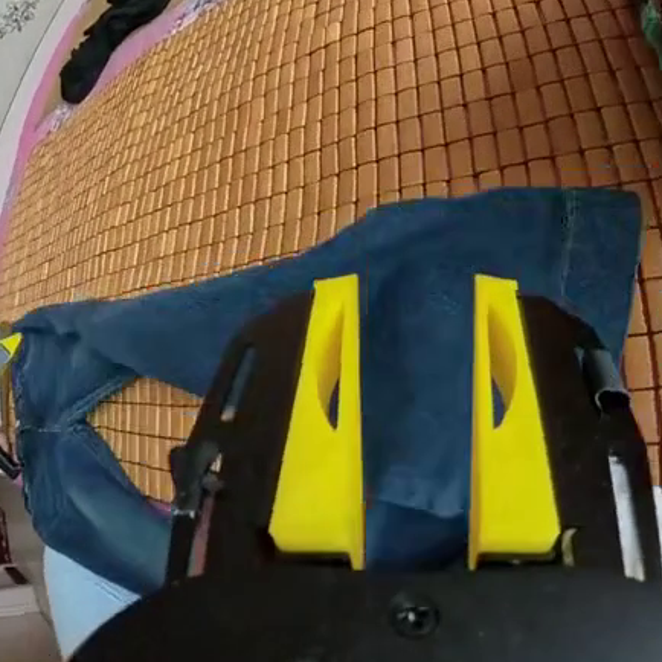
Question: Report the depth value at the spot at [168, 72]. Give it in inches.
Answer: ~26.9 inches

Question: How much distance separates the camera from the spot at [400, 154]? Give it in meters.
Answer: ~0.373 meters

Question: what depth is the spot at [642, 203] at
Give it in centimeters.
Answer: ~24.7 centimeters

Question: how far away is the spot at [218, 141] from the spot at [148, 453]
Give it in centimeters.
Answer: ~41.4 centimeters

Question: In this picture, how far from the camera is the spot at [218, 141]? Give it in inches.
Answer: ~21.2 inches

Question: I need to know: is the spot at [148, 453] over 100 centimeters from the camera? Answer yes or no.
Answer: No

